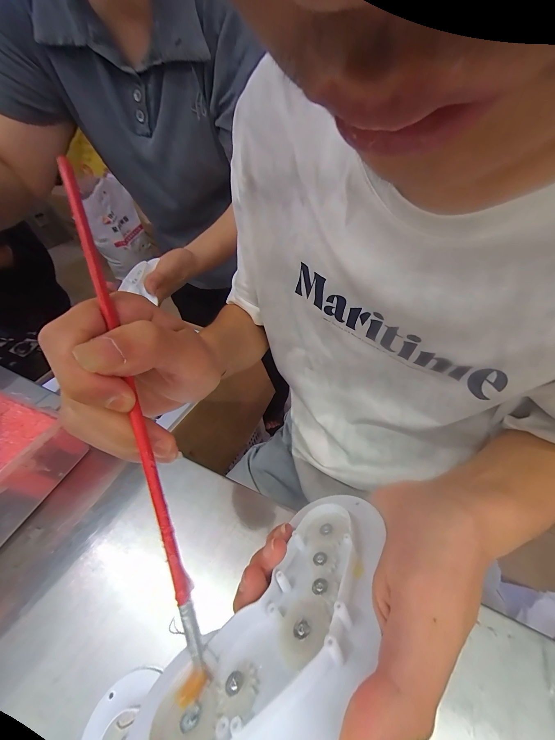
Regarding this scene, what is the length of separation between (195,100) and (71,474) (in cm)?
51.3

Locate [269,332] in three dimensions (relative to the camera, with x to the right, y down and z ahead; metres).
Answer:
(-0.010, -0.047, 0.356)

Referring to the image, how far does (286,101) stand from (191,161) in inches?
12.44

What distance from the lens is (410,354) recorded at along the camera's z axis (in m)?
0.248

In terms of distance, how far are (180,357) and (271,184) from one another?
185 mm

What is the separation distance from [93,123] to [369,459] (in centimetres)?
64.0

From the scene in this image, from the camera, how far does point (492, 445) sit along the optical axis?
0.245 m

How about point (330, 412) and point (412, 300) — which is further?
point (330, 412)

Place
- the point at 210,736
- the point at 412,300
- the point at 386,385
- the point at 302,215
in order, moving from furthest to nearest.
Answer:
the point at 386,385
the point at 302,215
the point at 412,300
the point at 210,736

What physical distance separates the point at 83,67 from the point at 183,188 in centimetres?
17.6

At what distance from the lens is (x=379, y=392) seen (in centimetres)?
32.1

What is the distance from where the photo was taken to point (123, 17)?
0.357m

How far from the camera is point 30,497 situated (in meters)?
0.276

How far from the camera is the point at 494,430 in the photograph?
0.966ft

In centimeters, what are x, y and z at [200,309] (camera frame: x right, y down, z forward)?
(-20.8, -16.4, 74.9)

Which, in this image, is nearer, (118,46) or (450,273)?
(450,273)

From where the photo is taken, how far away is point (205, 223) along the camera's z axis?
560 millimetres

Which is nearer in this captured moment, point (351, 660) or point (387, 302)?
point (351, 660)

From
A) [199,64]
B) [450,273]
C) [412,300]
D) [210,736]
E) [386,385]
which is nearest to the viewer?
[210,736]

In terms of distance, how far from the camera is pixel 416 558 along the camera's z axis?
0.371ft

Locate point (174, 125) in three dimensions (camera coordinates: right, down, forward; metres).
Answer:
(-0.154, -0.365, 0.416)

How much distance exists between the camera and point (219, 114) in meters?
0.393

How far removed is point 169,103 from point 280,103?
31.7cm
